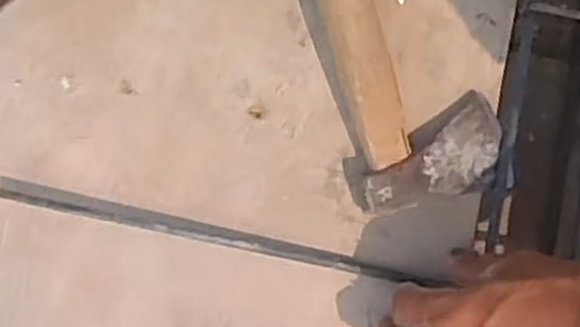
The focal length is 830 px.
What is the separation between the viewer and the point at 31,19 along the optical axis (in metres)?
0.56

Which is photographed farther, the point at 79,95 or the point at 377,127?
the point at 79,95

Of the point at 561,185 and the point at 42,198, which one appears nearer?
the point at 42,198

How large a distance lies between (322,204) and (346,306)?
0.06 meters

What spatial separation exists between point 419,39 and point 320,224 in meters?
0.14

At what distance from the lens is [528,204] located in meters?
0.61

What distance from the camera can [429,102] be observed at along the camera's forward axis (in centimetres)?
52.9

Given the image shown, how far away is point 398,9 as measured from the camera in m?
0.54

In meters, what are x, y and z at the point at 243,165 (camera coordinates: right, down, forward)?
(-0.030, 0.001, 0.539)

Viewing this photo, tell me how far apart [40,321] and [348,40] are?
0.846ft

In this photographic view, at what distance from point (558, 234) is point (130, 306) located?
0.978 feet

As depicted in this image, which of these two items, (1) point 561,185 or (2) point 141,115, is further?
(1) point 561,185

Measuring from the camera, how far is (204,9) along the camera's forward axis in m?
0.56

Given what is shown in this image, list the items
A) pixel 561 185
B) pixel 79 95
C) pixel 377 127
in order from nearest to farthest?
1. pixel 377 127
2. pixel 79 95
3. pixel 561 185

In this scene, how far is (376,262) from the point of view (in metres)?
0.52

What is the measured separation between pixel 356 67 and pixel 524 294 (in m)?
0.17

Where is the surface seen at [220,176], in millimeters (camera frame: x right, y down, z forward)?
(-44, 8, 540)

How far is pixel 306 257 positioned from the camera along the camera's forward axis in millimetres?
523

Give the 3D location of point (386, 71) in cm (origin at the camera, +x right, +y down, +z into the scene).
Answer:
(5.8, -5.6, 49.9)

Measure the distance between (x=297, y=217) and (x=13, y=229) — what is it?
182 millimetres

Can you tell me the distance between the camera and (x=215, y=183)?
540 millimetres

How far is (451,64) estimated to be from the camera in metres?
0.53

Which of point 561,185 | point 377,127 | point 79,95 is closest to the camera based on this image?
point 377,127
